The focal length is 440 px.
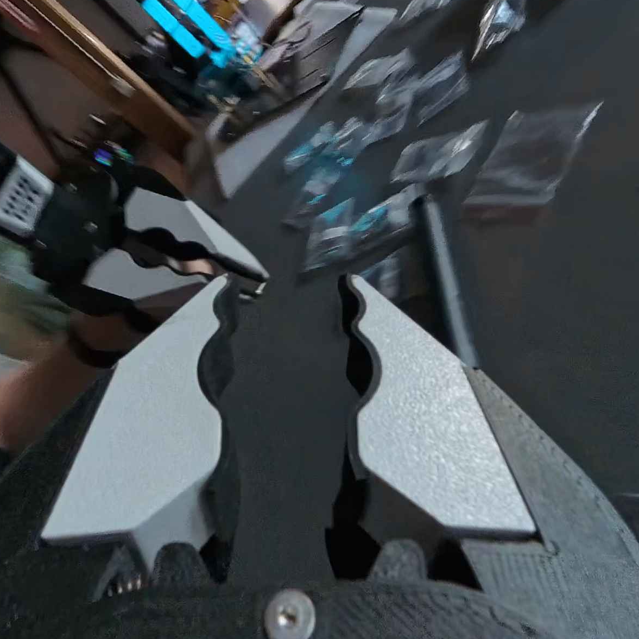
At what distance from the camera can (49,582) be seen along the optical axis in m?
0.056

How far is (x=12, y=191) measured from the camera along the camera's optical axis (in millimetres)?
234

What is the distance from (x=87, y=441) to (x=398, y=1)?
0.582m

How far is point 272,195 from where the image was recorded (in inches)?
18.10

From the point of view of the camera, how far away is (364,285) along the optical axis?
12.6 cm

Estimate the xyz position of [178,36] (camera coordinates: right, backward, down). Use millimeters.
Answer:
(-201, -603, -401)

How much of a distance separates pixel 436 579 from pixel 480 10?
1.426ft

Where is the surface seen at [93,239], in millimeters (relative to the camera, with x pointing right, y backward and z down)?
(-130, -242, -45)

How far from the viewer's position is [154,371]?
9.1 centimetres

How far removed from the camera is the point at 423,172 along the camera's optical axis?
0.305m

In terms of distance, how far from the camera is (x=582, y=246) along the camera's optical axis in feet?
0.666

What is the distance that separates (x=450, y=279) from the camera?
0.229 meters

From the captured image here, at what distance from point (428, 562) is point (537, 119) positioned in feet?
0.888

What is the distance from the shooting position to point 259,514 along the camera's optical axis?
9.82 inches

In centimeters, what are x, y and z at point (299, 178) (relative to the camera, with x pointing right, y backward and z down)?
(-2.2, -43.7, -14.1)

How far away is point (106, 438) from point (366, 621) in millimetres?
52
